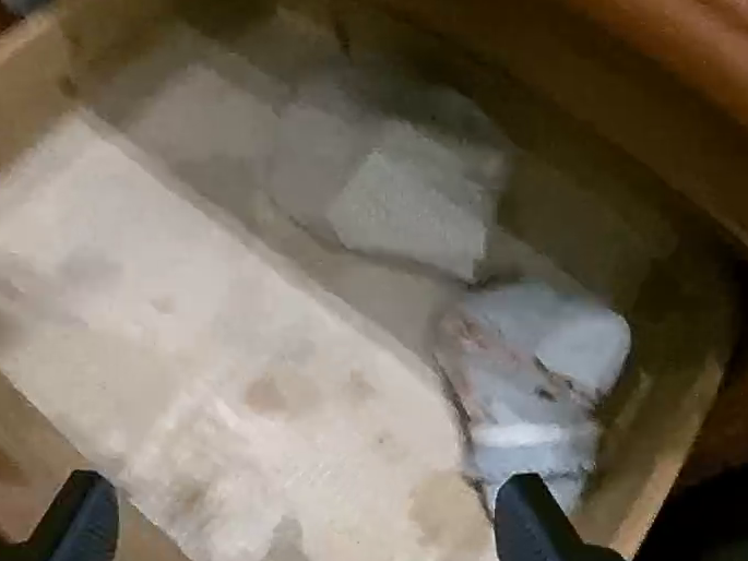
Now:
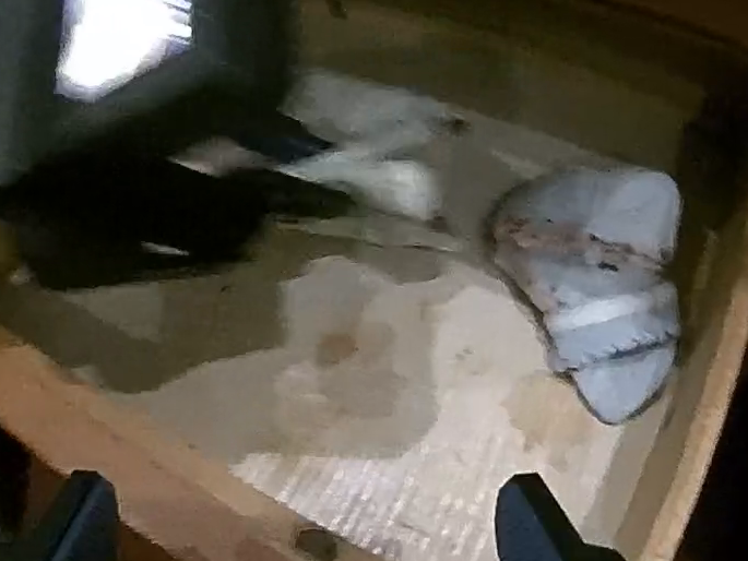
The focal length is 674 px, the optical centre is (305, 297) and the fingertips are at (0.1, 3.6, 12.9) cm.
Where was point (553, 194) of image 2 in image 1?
[509, 306]
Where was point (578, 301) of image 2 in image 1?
[508, 419]
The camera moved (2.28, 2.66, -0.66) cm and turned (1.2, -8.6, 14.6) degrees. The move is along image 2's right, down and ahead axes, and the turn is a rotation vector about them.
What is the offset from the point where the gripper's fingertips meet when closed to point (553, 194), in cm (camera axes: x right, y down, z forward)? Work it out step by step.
In image 1: (509, 306)
Lens distortion: too large to triangulate
Estimated depth ≈ 28.0 cm
Right of the camera ≈ 10.9 cm
Down from the camera ≈ -4.5 cm
Offset = (right, down, depth) - fingertips = (10.9, -4.5, 28.0) - (0.1, 3.6, 12.9) = (10.8, -8.1, 15.1) cm
Between the fingers? no
